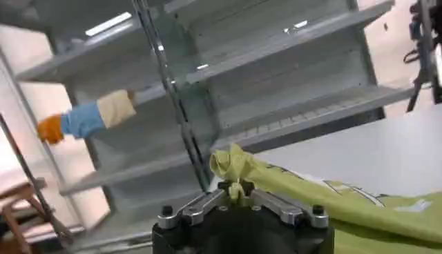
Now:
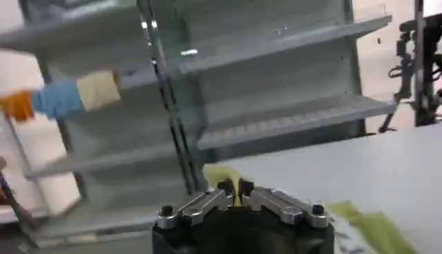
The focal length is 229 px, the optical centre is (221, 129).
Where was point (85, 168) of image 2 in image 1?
[111, 181]
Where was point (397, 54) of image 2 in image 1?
[411, 38]
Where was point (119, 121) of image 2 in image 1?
[140, 136]
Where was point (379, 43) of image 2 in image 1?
[386, 29]
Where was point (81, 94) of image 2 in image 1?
[102, 113]
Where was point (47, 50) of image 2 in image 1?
[72, 77]
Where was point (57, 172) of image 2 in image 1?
[88, 188]
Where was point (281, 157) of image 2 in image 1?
[283, 151]
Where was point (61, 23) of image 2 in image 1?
[82, 50]
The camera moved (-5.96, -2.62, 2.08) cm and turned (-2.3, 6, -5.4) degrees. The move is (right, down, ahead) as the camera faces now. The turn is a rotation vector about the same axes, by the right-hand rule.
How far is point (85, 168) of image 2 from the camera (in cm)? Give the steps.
Same point in image 1: (111, 181)
Lens distortion: small
With the camera's turn undone = (111, 181) rotated by (2.3, -6, 5.4) degrees = (77, 162)
Parallax in x = 77 − 85 = -8 px, too small to triangulate
Depth ≈ 114.3 cm
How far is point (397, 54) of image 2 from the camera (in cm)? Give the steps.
Same point in image 1: (411, 38)
Lens distortion: small
With the camera's turn undone = (411, 38) rotated by (2.3, -6, 5.4) degrees = (383, 51)
Parallax in x = 383 − 397 = -14 px
Pixels from centre = 383 − 221 = 162 px
Depth = (focal length × move right − pixels from centre × move ahead) / parallax = (229 × (-5.96) − 162 × 2.08) / (-14) = (-1364.84 − 336.96) / (-14) = -1701.8 / (-14) = 121.6 cm
